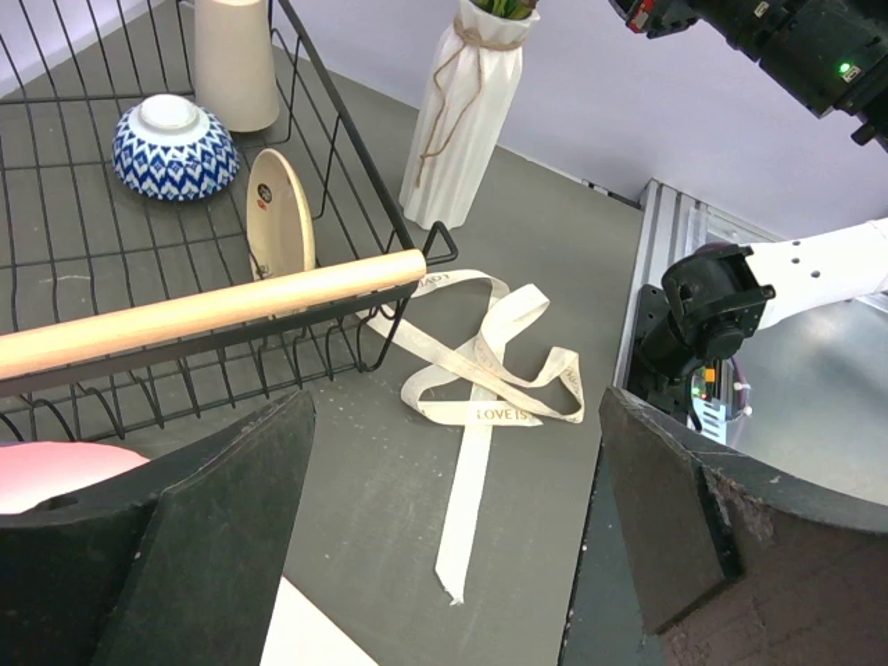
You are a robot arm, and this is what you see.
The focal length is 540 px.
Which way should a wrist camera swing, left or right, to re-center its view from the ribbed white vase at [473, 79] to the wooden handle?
Left.

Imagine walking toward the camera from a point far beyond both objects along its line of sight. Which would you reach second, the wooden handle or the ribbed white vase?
The wooden handle.

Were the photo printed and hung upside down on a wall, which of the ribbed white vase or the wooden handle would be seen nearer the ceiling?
The wooden handle.

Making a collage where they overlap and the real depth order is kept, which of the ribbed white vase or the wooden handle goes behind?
The ribbed white vase.

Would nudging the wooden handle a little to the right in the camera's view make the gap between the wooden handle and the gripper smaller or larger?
Smaller.

